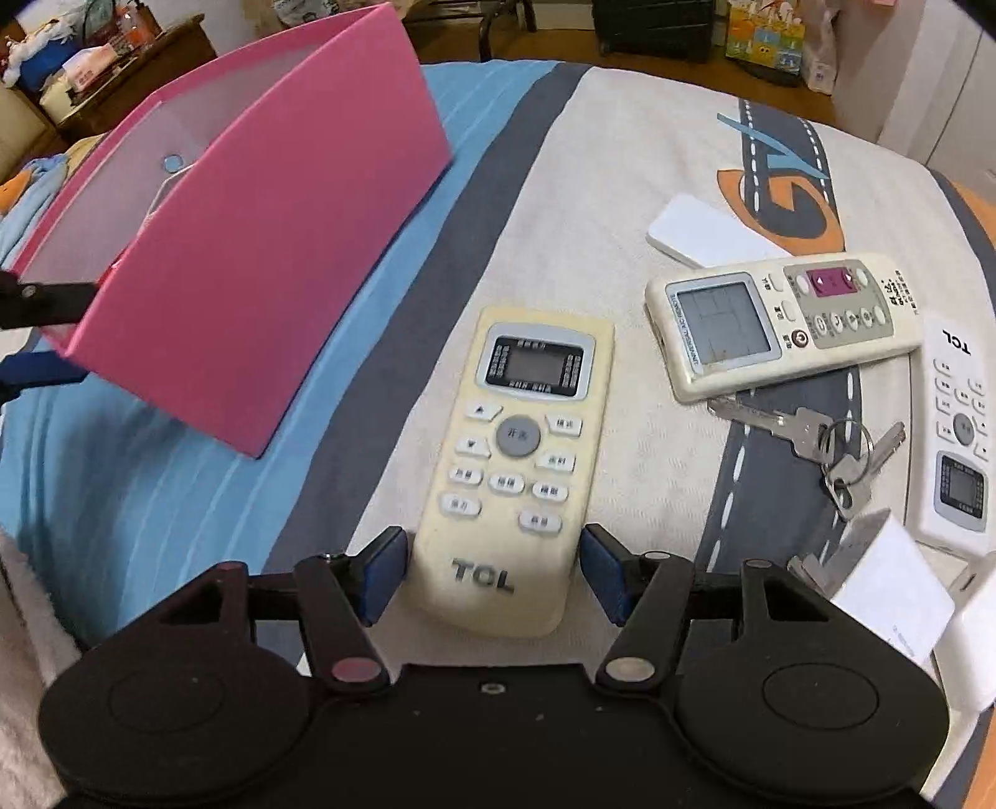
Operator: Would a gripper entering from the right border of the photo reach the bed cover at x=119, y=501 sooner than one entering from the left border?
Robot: no
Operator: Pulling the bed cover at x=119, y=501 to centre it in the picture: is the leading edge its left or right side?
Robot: right
